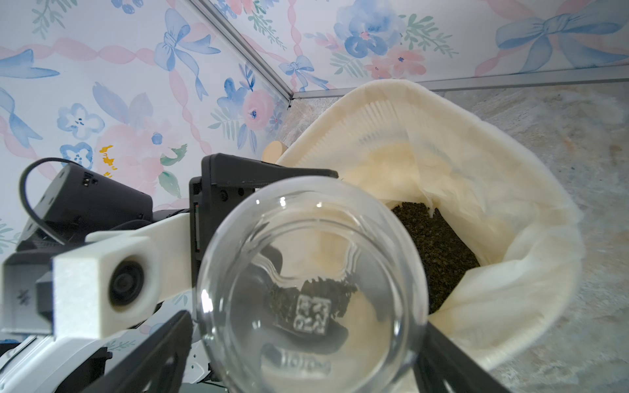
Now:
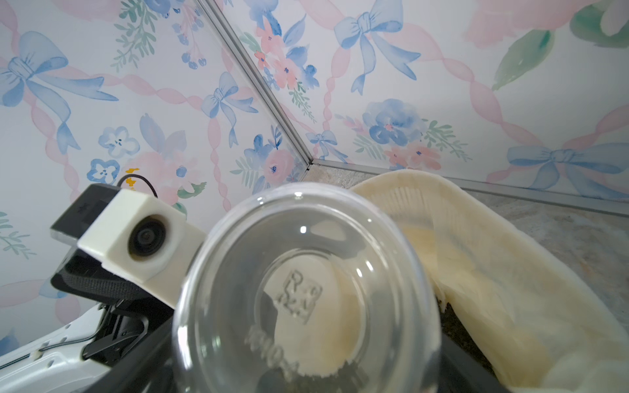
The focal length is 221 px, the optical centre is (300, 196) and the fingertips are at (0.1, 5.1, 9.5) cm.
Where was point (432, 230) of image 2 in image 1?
[409, 141]
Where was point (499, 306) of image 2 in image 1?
[473, 201]
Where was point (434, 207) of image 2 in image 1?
[406, 116]
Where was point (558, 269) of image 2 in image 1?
[516, 152]
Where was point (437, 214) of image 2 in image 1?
[410, 123]
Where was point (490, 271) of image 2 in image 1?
[463, 170]
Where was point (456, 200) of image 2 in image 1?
[424, 103]
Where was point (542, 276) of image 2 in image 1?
[503, 163]
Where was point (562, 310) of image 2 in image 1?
[519, 191]
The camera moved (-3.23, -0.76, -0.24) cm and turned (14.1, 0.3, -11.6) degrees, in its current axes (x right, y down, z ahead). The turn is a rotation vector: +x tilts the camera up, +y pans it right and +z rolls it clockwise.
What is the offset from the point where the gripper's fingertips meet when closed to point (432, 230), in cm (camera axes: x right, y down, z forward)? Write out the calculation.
In image 1: (409, 141)
Lens distortion: small
Corrected for the turn = (409, 141) rotated by (-14.1, -0.3, 11.6) degrees = (409, 218)
Parallax in x = 409 − 432 = -23 px
Pixels from centre = 409 − 300 = 109 px
Depth = (focal length × move right − pixels from centre × move ahead) / parallax = (221 × (-3.23) − 109 × (-0.24)) / (-23) = (-713.83 − (-26.16)) / (-23) = -687.67 / (-23) = 29.9 cm
Right of the camera ≈ 18.0 cm
Down from the camera ≈ 4.3 cm
Offset = (right, down, depth) − fingertips = (18.0, 4.3, 29.9) − (0.1, 5.1, 9.5) = (17.9, -0.8, 20.4) cm
Between the fingers? no
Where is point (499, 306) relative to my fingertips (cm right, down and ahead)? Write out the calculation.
In image 1: (473, 201)
Lens distortion: small
Corrected for the turn = (473, 201) rotated by (-14.1, -0.3, 11.6) degrees = (471, 294)
Parallax in x = 471 − 499 = -28 px
Pixels from centre = 471 − 300 = 171 px
Depth = (focal length × move right − pixels from centre × move ahead) / parallax = (221 × (-3.23) − 171 × (-0.24)) / (-28) = (-713.83 − (-41.04)) / (-28) = -672.79 / (-28) = 24.0 cm
Right of the camera ≈ 21.7 cm
Down from the camera ≈ 11.2 cm
Offset = (right, down, depth) − fingertips = (21.7, 11.2, 24.0) − (0.1, 5.1, 9.5) = (21.6, 6.1, 14.5) cm
Between the fingers? no
